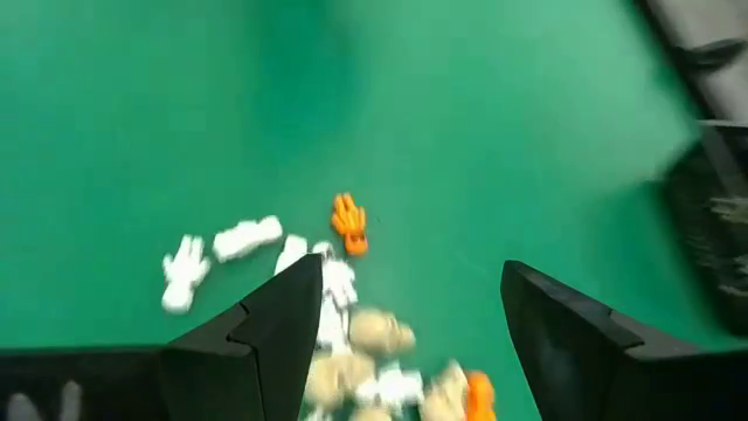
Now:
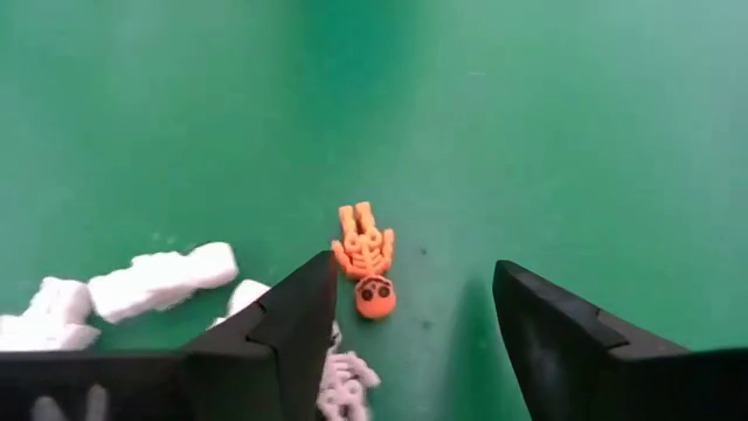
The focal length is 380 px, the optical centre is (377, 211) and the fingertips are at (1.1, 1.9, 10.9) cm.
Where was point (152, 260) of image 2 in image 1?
[244, 225]
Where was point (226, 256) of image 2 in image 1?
[276, 226]
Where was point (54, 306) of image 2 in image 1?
[192, 252]
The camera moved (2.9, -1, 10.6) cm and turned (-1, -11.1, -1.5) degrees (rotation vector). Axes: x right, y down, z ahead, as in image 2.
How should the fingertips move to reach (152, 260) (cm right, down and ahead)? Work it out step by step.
Same point in image 1: (244, 225)
Lens distortion: small
With the camera's turn undone = (244, 225) rotated by (1, 11.1, 1.5) degrees = (322, 215)
Shift in x = 322 - 152 = 170 px
Pixels from centre = 322 - 377 = -55 px
Depth = (focal length * move right - pixels from centre * move ahead) / shift = (380 * 2.9 - (-55) * 10.6) / 170 = (1102 - (-583)) / 170 = 1685 / 170 = 9.9 cm
Right of the camera = (x - centre x) * depth / focal length = (152 - 377) * 9.9 / 380 = -5.9 cm
Down from the camera = (y - centre y) * depth / focal length = (260 - 211) * 9.9 / 380 = 1.3 cm
From the fingertips = (right, down, depth) - fingertips = (-5.9, 1.3, 9.9) - (1.1, 1.9, 10.9) = (-7.0, -0.6, -1.0) cm
Would the fingertips close on that exact spot? no
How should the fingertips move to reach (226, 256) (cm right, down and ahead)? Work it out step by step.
Same point in image 1: (276, 226)
Lens distortion: small
With the camera's turn undone = (276, 226) rotated by (1, 11.1, 1.5) degrees = (352, 217)
Shift in x = 352 - 226 = 126 px
Pixels from centre = 352 - 377 = -25 px
Depth = (focal length * move right - pixels from centre * move ahead) / shift = (380 * 2.9 - (-25) * 10.6) / 126 = (1102 - (-265)) / 126 = 1367 / 126 = 10.8 cm
Right of the camera = (x - centre x) * depth / focal length = (226 - 377) * 10.8 / 380 = -4.3 cm
Down from the camera = (y - centre y) * depth / focal length = (256 - 211) * 10.8 / 380 = 1.3 cm
From the fingertips = (right, down, depth) - fingertips = (-4.3, 1.3, 10.8) - (1.1, 1.9, 10.9) = (-5.4, -0.6, -0.1) cm
Would the fingertips close on that exact spot? no
